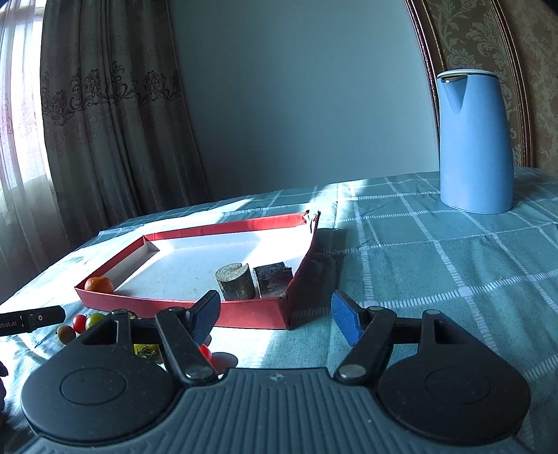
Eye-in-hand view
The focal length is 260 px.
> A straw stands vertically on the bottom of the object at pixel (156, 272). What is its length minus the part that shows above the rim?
Around 0.029 m.
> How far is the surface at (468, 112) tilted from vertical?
Around 2°.
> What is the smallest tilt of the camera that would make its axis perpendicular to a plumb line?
Around 20°.
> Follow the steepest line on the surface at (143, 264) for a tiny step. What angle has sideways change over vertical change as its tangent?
Around 88°.
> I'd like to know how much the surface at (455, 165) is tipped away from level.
Around 86°.
